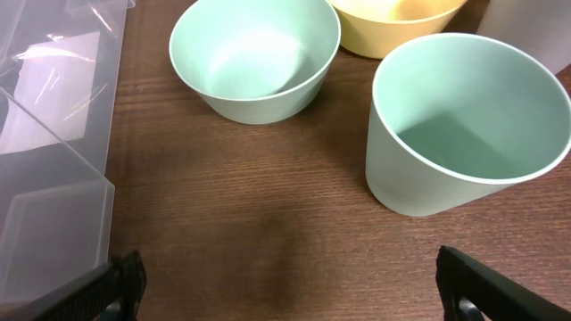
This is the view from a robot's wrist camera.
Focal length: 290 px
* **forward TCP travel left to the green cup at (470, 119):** 3 inches
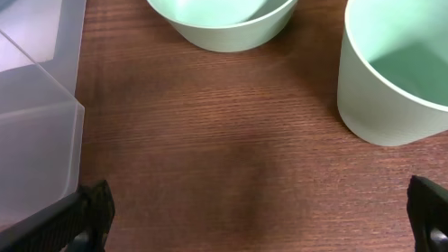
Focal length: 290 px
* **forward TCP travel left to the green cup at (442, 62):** 3 inches
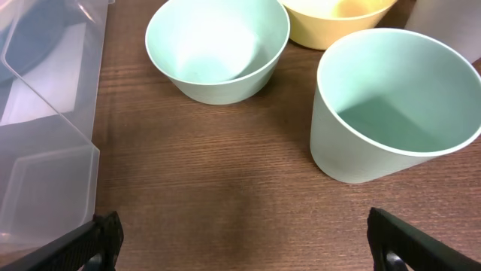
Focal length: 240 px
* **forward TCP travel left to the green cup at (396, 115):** 3 inches
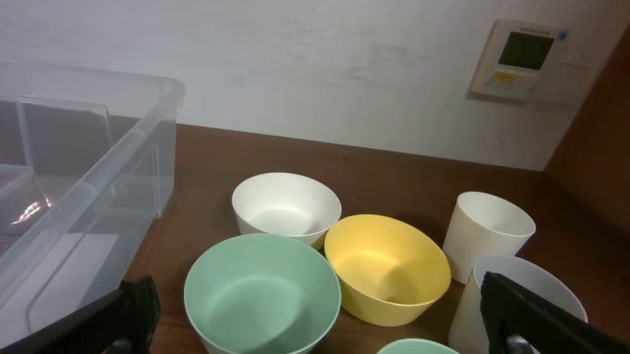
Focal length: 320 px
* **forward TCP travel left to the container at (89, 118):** 12 inches
